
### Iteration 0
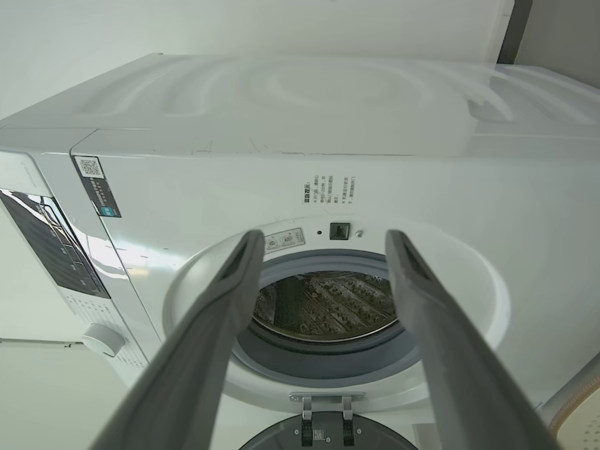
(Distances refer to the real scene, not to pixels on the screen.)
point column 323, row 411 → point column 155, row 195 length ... 20.0 inches

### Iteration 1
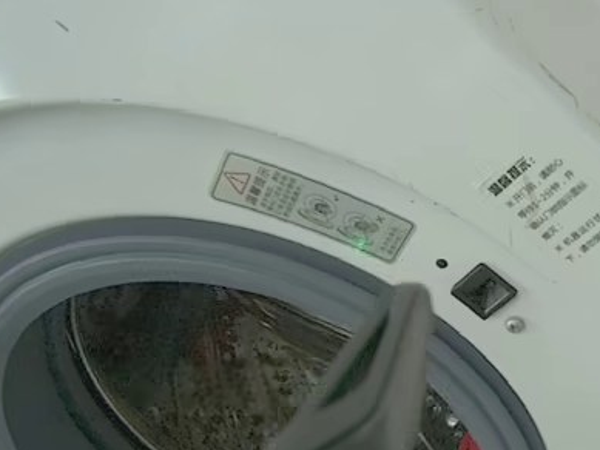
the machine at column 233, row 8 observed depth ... 11.1 inches

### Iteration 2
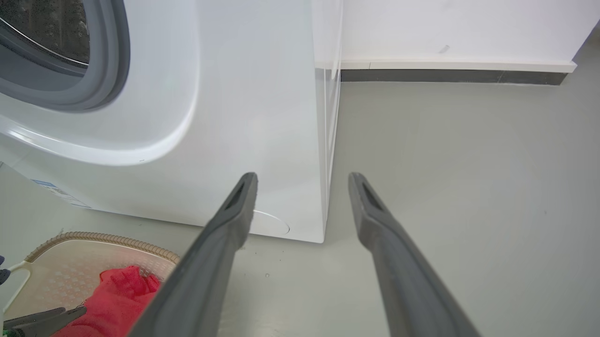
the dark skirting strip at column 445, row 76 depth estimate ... 28.0 inches
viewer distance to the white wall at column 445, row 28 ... 24.4 inches

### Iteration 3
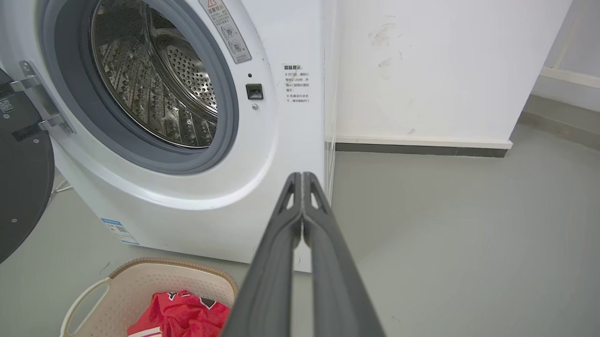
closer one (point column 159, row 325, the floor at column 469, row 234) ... point column 159, row 325
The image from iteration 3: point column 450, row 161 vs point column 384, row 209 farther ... point column 450, row 161
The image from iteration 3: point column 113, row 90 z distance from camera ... 19.2 inches
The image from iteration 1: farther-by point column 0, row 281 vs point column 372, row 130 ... 5.6 inches
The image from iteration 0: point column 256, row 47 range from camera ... 28.4 inches
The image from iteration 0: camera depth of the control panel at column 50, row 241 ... 13.7 inches
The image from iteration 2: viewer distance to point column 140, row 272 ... 15.5 inches
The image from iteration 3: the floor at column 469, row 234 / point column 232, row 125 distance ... 28.0 inches
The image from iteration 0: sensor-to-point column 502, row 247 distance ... 12.6 inches
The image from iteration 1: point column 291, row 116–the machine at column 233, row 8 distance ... 1.6 inches
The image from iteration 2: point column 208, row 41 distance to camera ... 6.1 inches
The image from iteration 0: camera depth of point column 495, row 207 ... 11.4 inches
